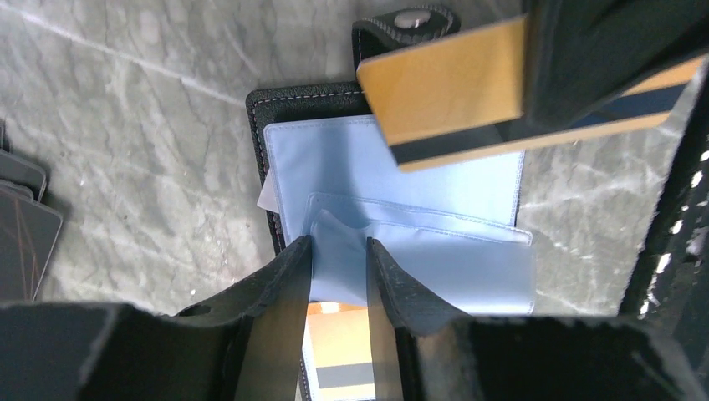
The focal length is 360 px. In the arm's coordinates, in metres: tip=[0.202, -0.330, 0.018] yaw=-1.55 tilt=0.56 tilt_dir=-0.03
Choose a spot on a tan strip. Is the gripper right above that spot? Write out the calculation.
Tan strip: pixel (648, 121)
Spot straight below the gripper: (338, 245)
Gap right in the image: about 0.097 m
Gap up in the image: about 0.053 m
Image right, in the arm's axes = (cos(yaw), sin(yaw)) = (cos(-1.55), sin(-1.55)) = (0.021, -1.000)
Image up, in the arm's axes = (-sin(yaw), cos(yaw)) = (1.000, 0.021)
Move = gap right * image right + gap up * image up = 0.097 * (0.021, -1.000) + 0.053 * (1.000, 0.021) = (0.055, -0.096) m
Target = tip + move = (0.202, -0.330) + (0.055, -0.096) = (0.257, -0.426) m
Distance to move = sqrt(0.055^2 + (-0.096)^2) = 0.111 m
Lined up (within 0.02 m)? 0.111 >= 0.02, so no
